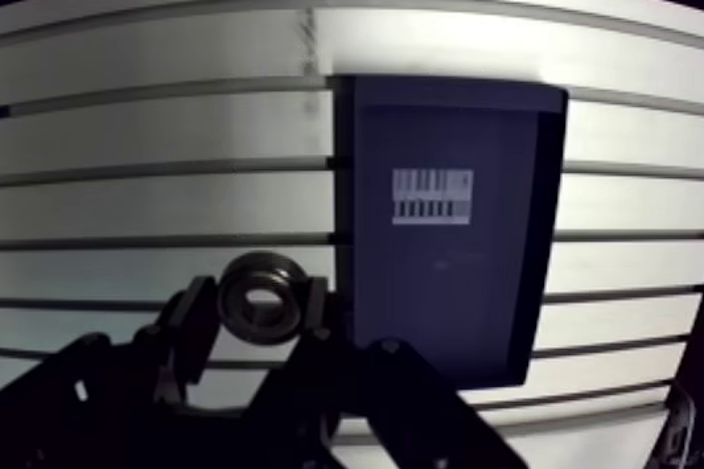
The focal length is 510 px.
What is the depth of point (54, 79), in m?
0.277
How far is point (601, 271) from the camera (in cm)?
34.7
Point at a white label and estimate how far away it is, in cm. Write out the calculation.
Location: (432, 190)
Edge pixels: (392, 197), (470, 197)
Apparent span = 470 - 392 = 78 px
True span ≈ 5.0 cm
Depth = focal length * true span / apparent span = 510 * 5.0 / 78 = 32.7 cm
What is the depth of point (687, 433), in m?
0.405
